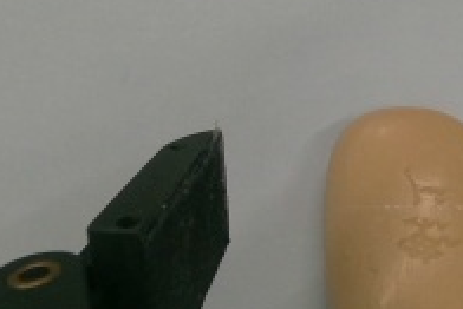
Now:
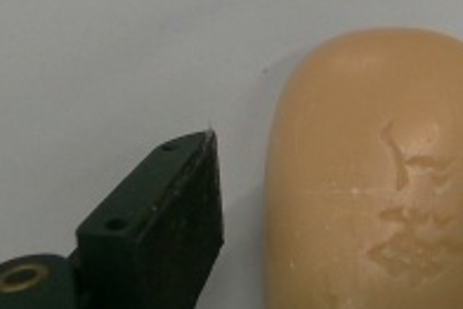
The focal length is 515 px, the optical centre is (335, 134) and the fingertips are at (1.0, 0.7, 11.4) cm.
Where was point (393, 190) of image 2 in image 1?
[411, 206]
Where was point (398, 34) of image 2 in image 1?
[411, 110]
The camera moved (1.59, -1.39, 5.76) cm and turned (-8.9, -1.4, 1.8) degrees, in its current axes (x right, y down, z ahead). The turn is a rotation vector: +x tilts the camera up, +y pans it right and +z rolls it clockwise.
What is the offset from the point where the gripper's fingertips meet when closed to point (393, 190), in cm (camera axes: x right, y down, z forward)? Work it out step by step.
Same point in image 1: (411, 206)
Lens distortion: small
Without the rotation = (411, 206) rotated by (8.9, 1.4, -1.8) degrees = (424, 123)
Shift in y = 123 − 190 = -67 px
Pixels from centre = 123 − 134 = -11 px
Depth = (focal length × move down − pixels from centre × move ahead) / shift = (515 × (-1.39) − (-11) × 5.76) / (-67) = (-715.85 − (-63.36)) / (-67) = -652.49 / (-67) = 9.7 cm
Right of the camera = (x − centre x) × depth / focal length = (393 − 335) × 9.7 / 515 = 1.1 cm
Down from the camera = (y − centre y) × depth / focal length = (190 − 134) × 9.7 / 515 = 1.1 cm
Offset = (right, down, depth) − fingertips = (1.1, 1.1, 9.7) − (1.0, 0.7, 11.4) = (0.1, 0.4, -1.7) cm
Would the fingertips close on that exact spot? yes
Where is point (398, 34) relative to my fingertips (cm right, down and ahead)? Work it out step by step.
Same point in image 1: (411, 110)
Lens distortion: small
Without the rotation = (411, 110) rotated by (8.9, 1.4, -1.8) degrees = (423, 26)
Shift in x = 423 − 398 = 25 px
Pixels from centre = 423 − 335 = 88 px
Depth = (focal length × move right − pixels from centre × move ahead) / shift = (515 × 1.59 − 88 × 5.76) / 25 = (818.85 − 506.88) / 25 = 311.97 / 25 = 12.5 cm
Right of the camera = (x − centre x) × depth / focal length = (398 − 335) × 12.5 / 515 = 1.5 cm
Down from the camera = (y − centre y) × depth / focal length = (34 − 134) × 12.5 / 515 = -2.4 cm
Offset = (right, down, depth) − fingertips = (1.5, -2.4, 12.5) − (1.0, 0.7, 11.4) = (0.5, -3.1, 1.1) cm
Would the fingertips close on that exact spot? no
